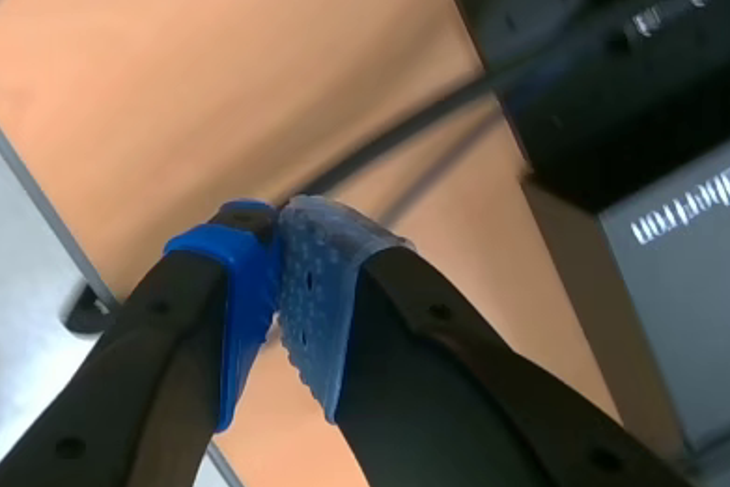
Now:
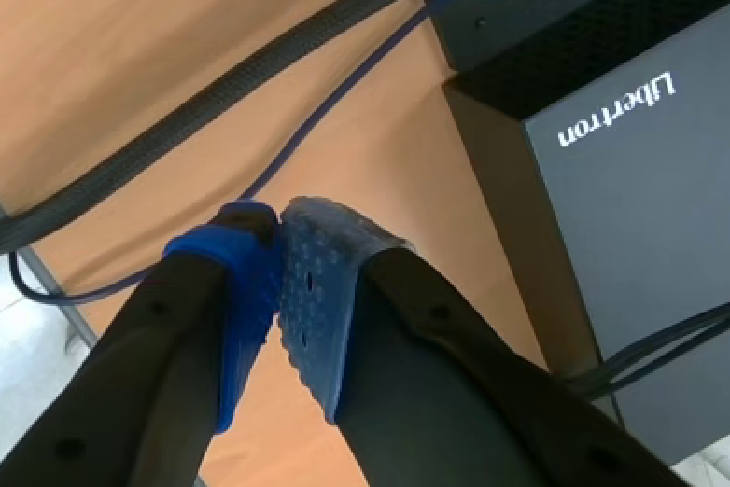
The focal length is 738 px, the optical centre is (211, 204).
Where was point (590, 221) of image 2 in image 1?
[669, 310]
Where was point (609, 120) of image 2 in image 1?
[683, 215]
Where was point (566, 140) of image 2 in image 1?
[641, 235]
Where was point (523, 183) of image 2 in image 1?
[600, 274]
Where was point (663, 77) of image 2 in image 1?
out of view
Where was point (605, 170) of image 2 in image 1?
[682, 263]
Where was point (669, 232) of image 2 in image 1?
out of view
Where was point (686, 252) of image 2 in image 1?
out of view
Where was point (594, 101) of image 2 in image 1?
[667, 198]
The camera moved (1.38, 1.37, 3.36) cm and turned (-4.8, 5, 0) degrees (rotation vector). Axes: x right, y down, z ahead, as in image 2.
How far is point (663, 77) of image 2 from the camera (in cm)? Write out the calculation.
In image 1: out of view, so can't triangulate
Estimated depth: about 32.3 cm
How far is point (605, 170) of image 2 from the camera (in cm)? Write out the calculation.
In image 1: (682, 263)
Lens distortion: small
With the camera's turn undone = (682, 263) rotated by (4.8, -5, 0) degrees = (595, 200)
Parallax in y = 200 - 170 = 30 px
Pixels from centre = 200 - 204 = -4 px
Depth = (focal length * move down - pixels from centre * move ahead) / parallax = (738 * 1.37 - (-4) * 3.36) / 30 = (1011.06 - (-13.44)) / 30 = 1024.5 / 30 = 34.1 cm
